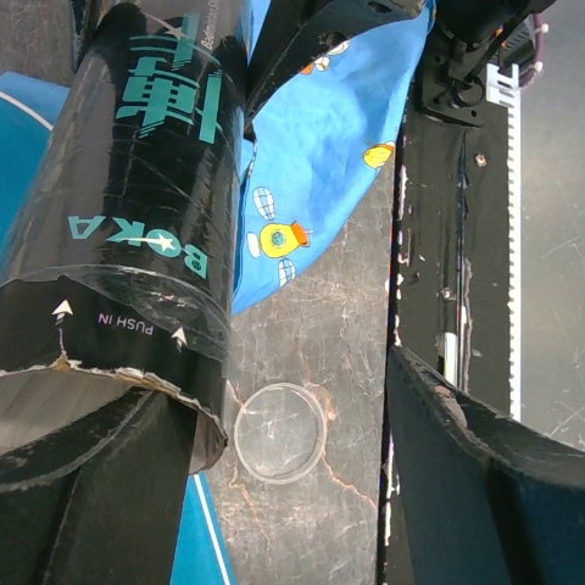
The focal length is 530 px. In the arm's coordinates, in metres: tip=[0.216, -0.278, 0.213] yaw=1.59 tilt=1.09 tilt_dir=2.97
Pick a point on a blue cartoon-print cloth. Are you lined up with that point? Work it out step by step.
Blue cartoon-print cloth: pixel (327, 122)
Spot straight below the gripper: (183, 376)
Error right in the picture ≈ 0.092 m
Error up in the picture ≈ 0.180 m
Picture right, in the arm's axes = (cos(yaw), sin(yaw)) = (cos(1.59), sin(1.59)) = (-0.019, 1.000)
Picture up, in the arm's axes = (-sin(yaw), cos(yaw)) = (-1.000, -0.019)
Move = error right × picture right + error up × picture up = 0.092 × (-0.019, 1.000) + 0.180 × (-1.000, -0.019) = (-0.182, 0.089) m
Target = tip + move = (0.216, -0.278) + (-0.182, 0.089) = (0.034, -0.189) m
Distance to move = √((-0.182)² + 0.089²) = 0.203 m
Lined up (within 0.02 m)? 0.203 ≥ 0.02, so no
